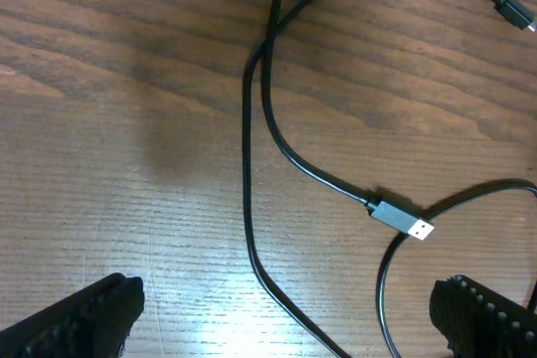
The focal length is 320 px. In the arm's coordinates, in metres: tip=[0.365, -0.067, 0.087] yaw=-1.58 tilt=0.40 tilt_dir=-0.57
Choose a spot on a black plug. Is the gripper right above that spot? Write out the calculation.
Black plug: at (526, 21)
Where the gripper would land: (250, 219)
Offset right in the image: about 0.168 m
Offset up in the image: about 0.120 m
Image right, in the arm's axes = (cos(yaw), sin(yaw)) = (cos(-1.58), sin(-1.58)) = (-0.009, -1.000)
Image up, in the arm's axes = (-sin(yaw), cos(yaw)) = (1.000, -0.009)
Move = offset right * image right + offset up * image up = 0.168 * (-0.009, -1.000) + 0.120 * (1.000, -0.009) = (0.118, -0.169) m
New position = tip + move = (0.365, -0.067) + (0.118, -0.169) = (0.483, -0.236) m
Length of the move = sqrt(0.118^2 + (-0.169)^2) = 0.206 m
Lined up (within 0.02 m)? 0.206 >= 0.02, so no
